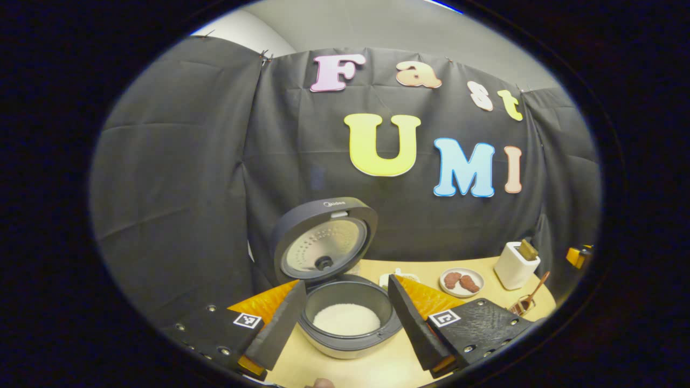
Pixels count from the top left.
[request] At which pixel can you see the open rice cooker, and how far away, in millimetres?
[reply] (345, 318), 366mm
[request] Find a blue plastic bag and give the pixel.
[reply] I can't answer that: there isn't a blue plastic bag in the photo.
